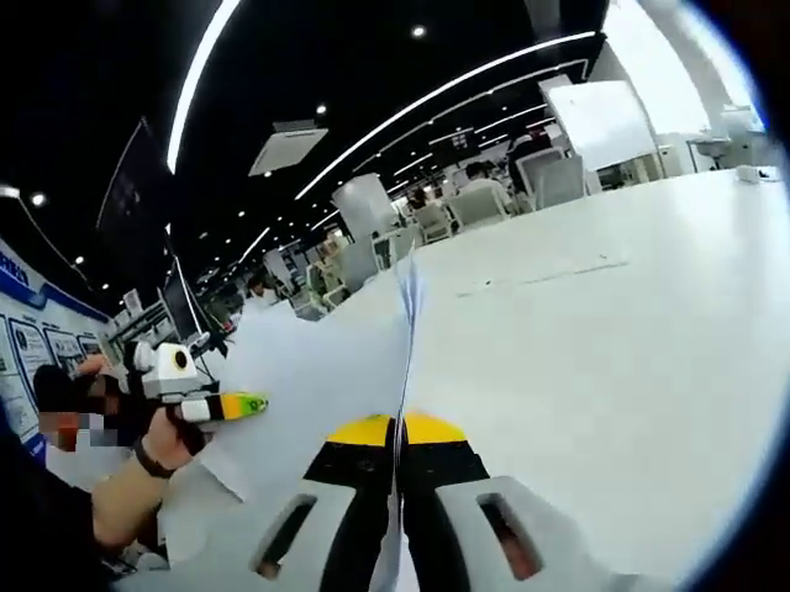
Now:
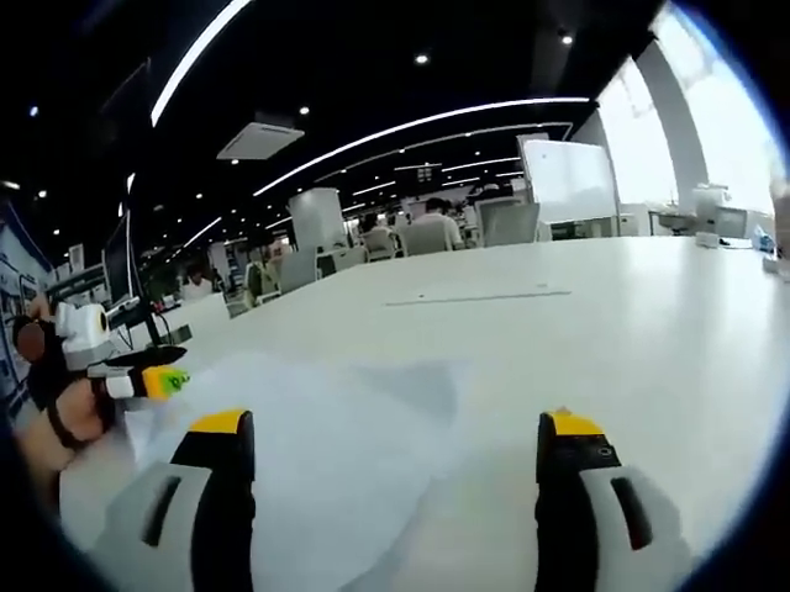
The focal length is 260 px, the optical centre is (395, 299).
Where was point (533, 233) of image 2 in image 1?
[582, 185]
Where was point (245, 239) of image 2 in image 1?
[298, 241]
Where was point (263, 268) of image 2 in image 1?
[323, 266]
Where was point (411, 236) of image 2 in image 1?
[462, 206]
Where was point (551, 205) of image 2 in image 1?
[591, 149]
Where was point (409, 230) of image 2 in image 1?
[458, 200]
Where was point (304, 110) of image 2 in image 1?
[321, 109]
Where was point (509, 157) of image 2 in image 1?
[536, 105]
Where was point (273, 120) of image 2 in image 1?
[293, 126]
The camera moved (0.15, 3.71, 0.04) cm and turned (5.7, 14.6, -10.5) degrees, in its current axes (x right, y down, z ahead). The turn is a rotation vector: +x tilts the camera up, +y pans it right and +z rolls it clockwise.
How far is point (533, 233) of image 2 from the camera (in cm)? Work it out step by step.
Same point in image 1: (582, 185)
Lens distortion: too large to triangulate
Estimated depth ≈ 90.2 cm
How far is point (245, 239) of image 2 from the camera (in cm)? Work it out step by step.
Same point in image 1: (298, 241)
Lens distortion: too large to triangulate
Estimated depth ≈ 488.6 cm
